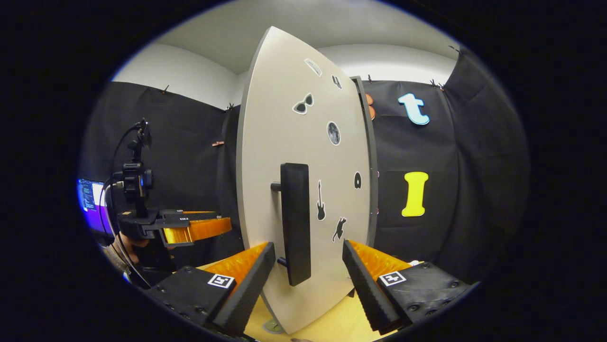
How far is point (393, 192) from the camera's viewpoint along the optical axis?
0.816 m

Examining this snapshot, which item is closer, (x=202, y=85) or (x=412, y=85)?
(x=412, y=85)

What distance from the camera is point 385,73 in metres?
0.834

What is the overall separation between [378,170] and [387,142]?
0.206 m

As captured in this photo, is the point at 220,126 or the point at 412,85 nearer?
the point at 412,85

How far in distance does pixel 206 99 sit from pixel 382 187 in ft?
6.703

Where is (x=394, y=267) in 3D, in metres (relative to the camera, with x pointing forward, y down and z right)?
(0.076, 0.076, 0.066)

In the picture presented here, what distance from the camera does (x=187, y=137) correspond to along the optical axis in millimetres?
1004

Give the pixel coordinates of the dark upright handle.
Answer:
(295, 223)

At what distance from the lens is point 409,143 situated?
0.768 meters

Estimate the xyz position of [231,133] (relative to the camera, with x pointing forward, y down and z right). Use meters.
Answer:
(1.213, -0.417, -0.656)

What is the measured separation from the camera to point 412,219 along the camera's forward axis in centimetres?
75.8

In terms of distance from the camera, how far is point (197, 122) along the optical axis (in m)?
1.073

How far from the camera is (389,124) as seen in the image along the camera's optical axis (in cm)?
81.3

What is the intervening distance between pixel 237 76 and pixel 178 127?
1.416 meters

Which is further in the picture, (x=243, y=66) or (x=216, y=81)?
(x=243, y=66)

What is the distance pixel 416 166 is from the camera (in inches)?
29.62

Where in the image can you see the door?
(284, 118)

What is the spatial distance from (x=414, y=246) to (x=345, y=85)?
1146 mm
